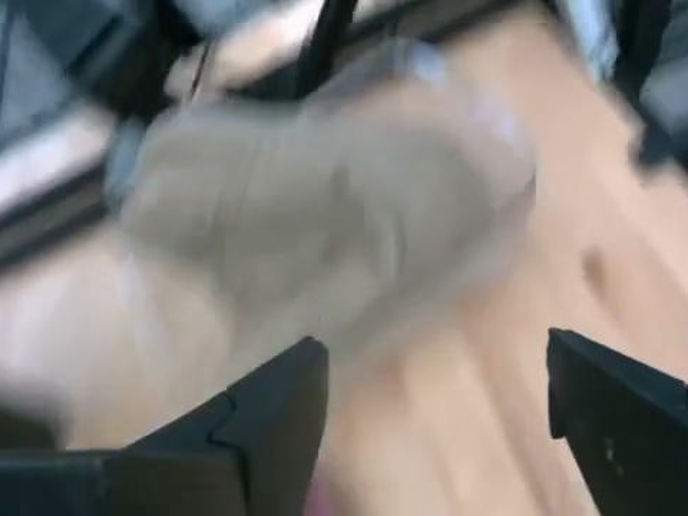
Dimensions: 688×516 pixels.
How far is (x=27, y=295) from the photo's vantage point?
0.502m

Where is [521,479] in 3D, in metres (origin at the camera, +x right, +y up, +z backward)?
(0.105, -0.132, -0.264)

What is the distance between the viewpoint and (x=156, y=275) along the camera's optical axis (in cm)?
44.5

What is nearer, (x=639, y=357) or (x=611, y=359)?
(x=611, y=359)

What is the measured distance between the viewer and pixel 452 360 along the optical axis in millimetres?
308

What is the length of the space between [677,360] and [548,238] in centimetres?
11.0

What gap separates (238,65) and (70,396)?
36.0 centimetres

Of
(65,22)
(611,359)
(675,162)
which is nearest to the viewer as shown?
(611,359)

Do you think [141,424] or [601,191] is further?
[141,424]

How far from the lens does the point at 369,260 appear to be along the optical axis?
24.7 cm

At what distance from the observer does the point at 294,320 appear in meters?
0.253

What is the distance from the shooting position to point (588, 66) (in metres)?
0.360

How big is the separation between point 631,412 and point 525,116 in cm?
34.3

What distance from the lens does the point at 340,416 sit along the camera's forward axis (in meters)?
0.323

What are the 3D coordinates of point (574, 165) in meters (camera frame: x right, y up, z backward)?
(0.172, 0.069, -0.330)

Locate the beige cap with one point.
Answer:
(316, 201)

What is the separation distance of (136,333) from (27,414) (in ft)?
0.312

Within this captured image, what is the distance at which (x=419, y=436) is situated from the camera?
0.297 meters
